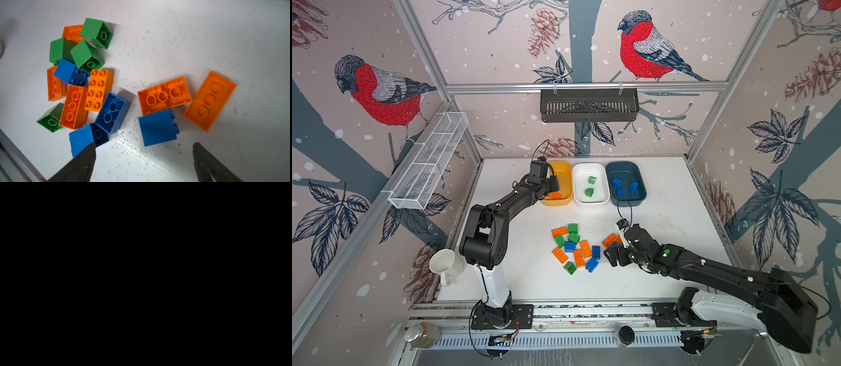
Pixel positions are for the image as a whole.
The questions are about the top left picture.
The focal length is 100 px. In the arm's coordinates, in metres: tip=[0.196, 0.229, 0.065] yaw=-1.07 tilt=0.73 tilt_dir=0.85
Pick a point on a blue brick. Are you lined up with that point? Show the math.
Blue brick: at (156, 127)
Going straight down, the gripper lands at: (150, 140)
Offset right in the picture ≈ 0.009 m
Offset up in the picture ≈ 0.014 m
Picture right, in the arm's axes = (cos(yaw), sin(yaw)) = (cos(-1.07), sin(-1.07)) = (0.480, -0.877)
Picture up, in the arm's axes = (-sin(yaw), cos(yaw)) = (0.877, 0.480)
Move = offset right · picture right + offset up · picture up = 0.009 · (0.480, -0.877) + 0.014 · (0.877, 0.480) = (0.017, -0.001) m
New position = tip + move = (0.196, 0.229) + (0.017, -0.001) = (0.213, 0.228) m
Length of the move = √(0.017² + (-0.001)²) = 0.017 m
Lined up (within 0.02 m)? 0.017 < 0.02, so yes
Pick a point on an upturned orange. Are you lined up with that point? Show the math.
Upturned orange: at (164, 94)
Going straight down, the gripper lands at: (150, 140)
Offset right in the picture ≈ 0.017 m
Offset up in the picture ≈ 0.052 m
Picture right, in the arm's axes = (cos(yaw), sin(yaw)) = (cos(-1.07), sin(-1.07)) = (0.480, -0.877)
Picture up, in the arm's axes = (-sin(yaw), cos(yaw)) = (0.877, 0.480)
Move = offset right · picture right + offset up · picture up = 0.017 · (0.480, -0.877) + 0.052 · (0.877, 0.480) = (0.054, 0.010) m
New position = tip + move = (0.196, 0.229) + (0.054, 0.010) = (0.250, 0.239) m
Length of the move = √(0.054² + 0.010²) = 0.055 m
Lined up (within 0.02 m)? 0.055 ≥ 0.02, so no
